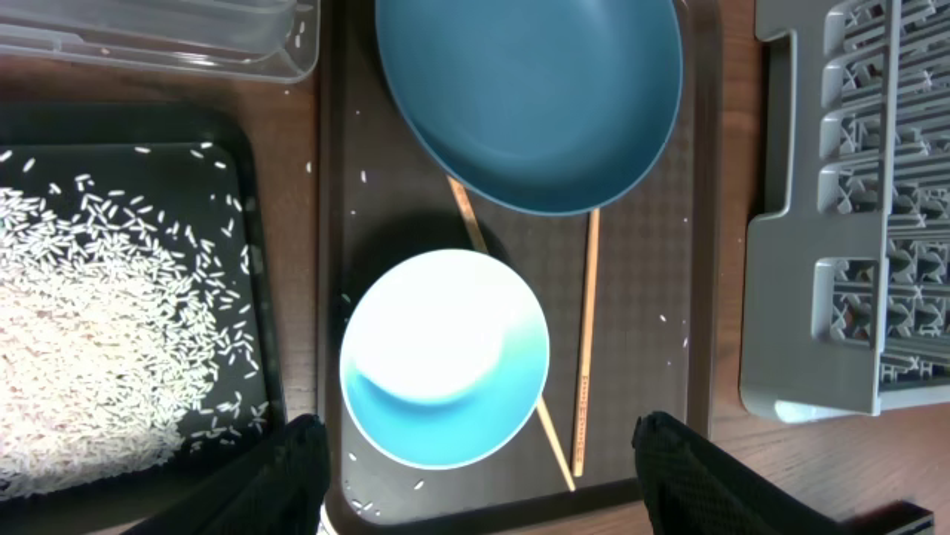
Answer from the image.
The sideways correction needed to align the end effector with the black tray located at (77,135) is 19.4 cm to the left.
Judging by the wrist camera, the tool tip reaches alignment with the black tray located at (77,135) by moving up.
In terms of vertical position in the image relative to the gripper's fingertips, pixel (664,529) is further down.
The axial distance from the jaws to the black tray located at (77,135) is 16.5 cm.
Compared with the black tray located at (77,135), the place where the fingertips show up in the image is lower.
